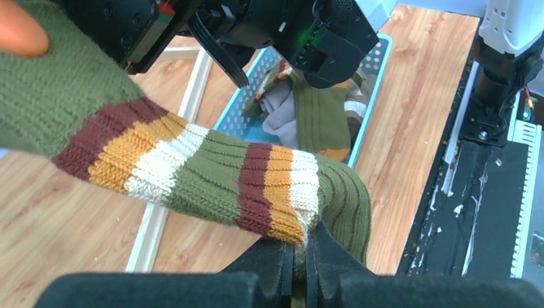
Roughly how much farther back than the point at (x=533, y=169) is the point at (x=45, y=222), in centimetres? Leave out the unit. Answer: 8.9
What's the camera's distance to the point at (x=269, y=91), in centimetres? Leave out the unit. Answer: 54.1
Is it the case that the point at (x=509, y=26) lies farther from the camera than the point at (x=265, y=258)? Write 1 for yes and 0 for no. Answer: 1
